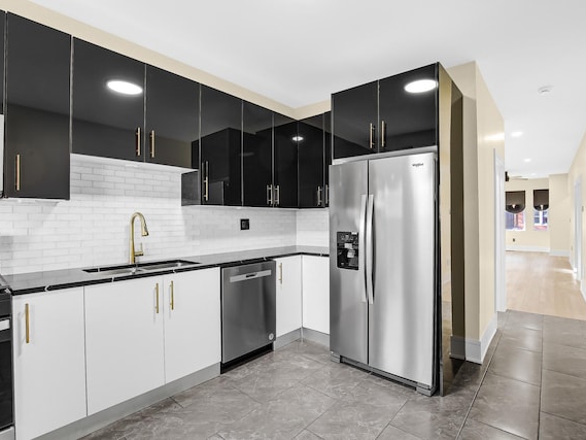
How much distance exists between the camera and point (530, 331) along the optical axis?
381 cm

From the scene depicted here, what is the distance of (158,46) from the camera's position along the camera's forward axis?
290 cm

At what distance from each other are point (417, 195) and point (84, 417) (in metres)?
2.64

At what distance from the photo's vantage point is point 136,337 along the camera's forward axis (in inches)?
89.8

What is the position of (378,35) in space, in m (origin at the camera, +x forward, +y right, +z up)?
(2.62, 0.69, 1.48)

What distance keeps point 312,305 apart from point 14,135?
9.17 ft

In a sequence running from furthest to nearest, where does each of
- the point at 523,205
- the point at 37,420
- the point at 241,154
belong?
the point at 523,205 → the point at 241,154 → the point at 37,420

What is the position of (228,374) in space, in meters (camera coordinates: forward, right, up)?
(2.87, -0.55, -1.33)

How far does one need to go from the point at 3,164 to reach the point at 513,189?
14.6 meters

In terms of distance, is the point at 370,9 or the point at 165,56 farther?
the point at 165,56

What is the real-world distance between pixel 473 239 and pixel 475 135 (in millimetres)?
994

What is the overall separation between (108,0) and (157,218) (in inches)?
64.9

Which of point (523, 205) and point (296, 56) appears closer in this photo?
point (296, 56)

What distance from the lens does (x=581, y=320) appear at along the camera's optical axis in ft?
13.6

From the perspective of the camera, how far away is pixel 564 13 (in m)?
2.25

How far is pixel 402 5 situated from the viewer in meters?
2.24

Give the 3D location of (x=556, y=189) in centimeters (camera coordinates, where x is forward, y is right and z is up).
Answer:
(1071, 884, 104)

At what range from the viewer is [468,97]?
308 centimetres

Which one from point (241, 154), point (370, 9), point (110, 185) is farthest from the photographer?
point (241, 154)

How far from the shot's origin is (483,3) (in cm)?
218

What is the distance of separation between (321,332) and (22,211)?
2.75 m

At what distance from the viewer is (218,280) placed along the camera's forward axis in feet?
9.23
